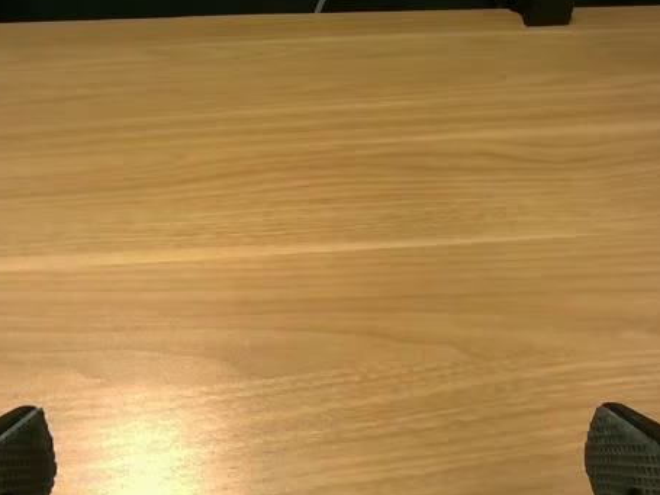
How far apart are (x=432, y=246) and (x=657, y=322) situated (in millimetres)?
116

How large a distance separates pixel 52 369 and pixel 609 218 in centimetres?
31.2

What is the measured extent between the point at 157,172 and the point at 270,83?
14.1 cm

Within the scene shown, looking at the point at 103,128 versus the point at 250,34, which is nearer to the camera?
the point at 103,128

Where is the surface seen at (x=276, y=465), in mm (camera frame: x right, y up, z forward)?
(-21, -85, 222)

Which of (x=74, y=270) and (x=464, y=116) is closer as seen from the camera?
(x=74, y=270)

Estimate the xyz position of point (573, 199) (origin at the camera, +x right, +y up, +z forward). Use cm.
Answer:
(14.9, 3.0, 35.1)

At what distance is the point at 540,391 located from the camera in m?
0.249

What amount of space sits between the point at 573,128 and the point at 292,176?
0.211 m

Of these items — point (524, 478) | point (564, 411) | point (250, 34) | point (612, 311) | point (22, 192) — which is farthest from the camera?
point (250, 34)

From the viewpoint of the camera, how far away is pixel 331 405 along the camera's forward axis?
242 millimetres

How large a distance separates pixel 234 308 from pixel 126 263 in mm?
69

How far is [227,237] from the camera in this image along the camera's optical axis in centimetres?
32.0

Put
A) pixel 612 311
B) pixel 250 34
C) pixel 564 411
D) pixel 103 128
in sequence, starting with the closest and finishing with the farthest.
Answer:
pixel 564 411 < pixel 612 311 < pixel 103 128 < pixel 250 34

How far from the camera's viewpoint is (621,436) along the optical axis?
7.4 cm

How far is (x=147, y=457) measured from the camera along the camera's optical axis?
222 mm

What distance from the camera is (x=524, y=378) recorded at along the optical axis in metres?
0.254

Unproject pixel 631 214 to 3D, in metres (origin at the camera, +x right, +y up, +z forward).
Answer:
(0.180, 0.020, 0.341)

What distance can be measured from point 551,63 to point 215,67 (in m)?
0.290

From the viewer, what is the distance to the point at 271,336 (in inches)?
10.57

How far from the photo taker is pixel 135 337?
0.873 feet

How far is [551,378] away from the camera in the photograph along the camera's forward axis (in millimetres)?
254

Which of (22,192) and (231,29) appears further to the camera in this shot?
(231,29)
